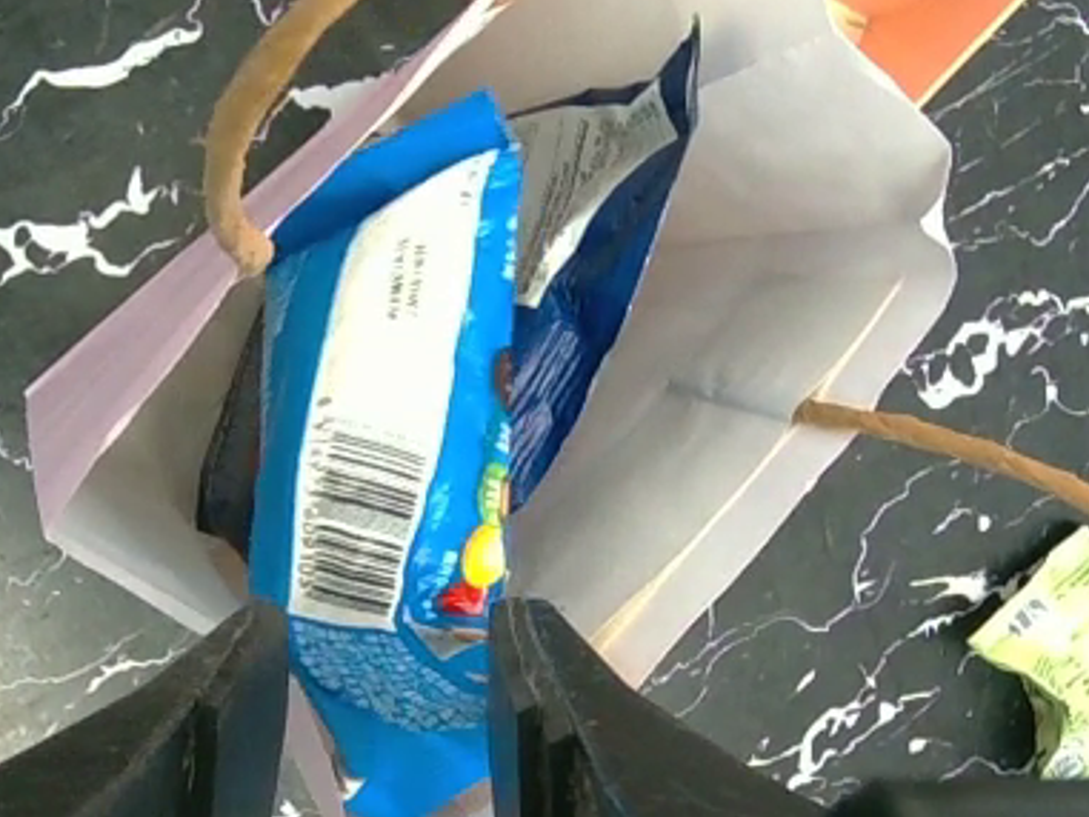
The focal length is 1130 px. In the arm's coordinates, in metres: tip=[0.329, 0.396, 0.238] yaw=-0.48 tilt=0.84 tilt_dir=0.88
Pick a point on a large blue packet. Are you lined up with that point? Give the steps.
Large blue packet: pixel (378, 452)
Where the gripper would land if it went straight down: (355, 587)
Error right in the image ~ 0.004 m
Error up in the image ~ 0.021 m
Image right, in the arm's axes = (cos(yaw), sin(yaw)) = (cos(-0.48), sin(-0.48)) = (0.887, -0.462)
Image up, in the arm's axes = (-sin(yaw), cos(yaw)) = (0.462, 0.887)
Move = error right * image right + error up * image up = 0.004 * (0.887, -0.462) + 0.021 * (0.462, 0.887) = (0.013, 0.017) m
Target = tip + move = (0.329, 0.396) + (0.013, 0.017) = (0.342, 0.413) m
Distance to move = sqrt(0.013**2 + 0.017**2) = 0.021 m
Lined up (within 0.02 m)? 0.021 >= 0.02, so no
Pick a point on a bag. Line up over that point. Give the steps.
Bag: pixel (764, 224)
Where the gripper would land if it went straight down: (355, 587)
Error right in the image ~ 0.084 m
Error up in the image ~ 0.063 m
Image right, in the arm's axes = (cos(yaw), sin(yaw)) = (cos(-0.48), sin(-0.48)) = (0.887, -0.462)
Image up, in the arm's axes = (-sin(yaw), cos(yaw)) = (0.462, 0.887)
Move = error right * image right + error up * image up = 0.084 * (0.887, -0.462) + 0.063 * (0.462, 0.887) = (0.104, 0.017) m
Target = tip + move = (0.329, 0.396) + (0.104, 0.017) = (0.433, 0.413) m
Distance to move = sqrt(0.104**2 + 0.017**2) = 0.105 m
Lined up before moving (within 0.02 m)? 0.105 >= 0.02, so no
